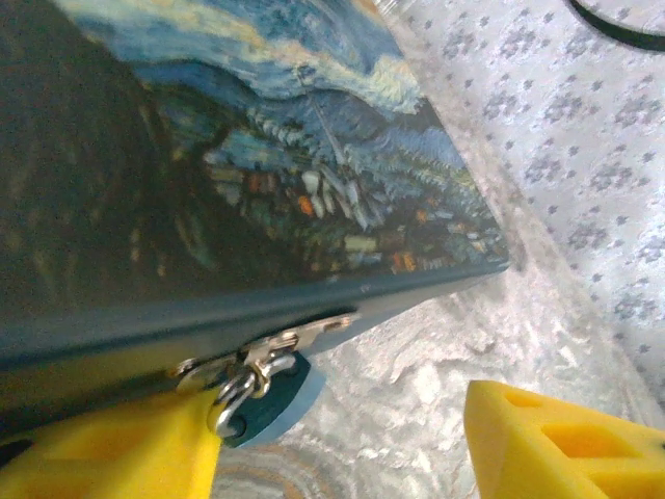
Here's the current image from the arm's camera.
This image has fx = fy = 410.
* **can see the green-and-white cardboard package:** 0
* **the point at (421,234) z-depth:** 0.09 m
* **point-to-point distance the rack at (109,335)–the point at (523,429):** No rack visible
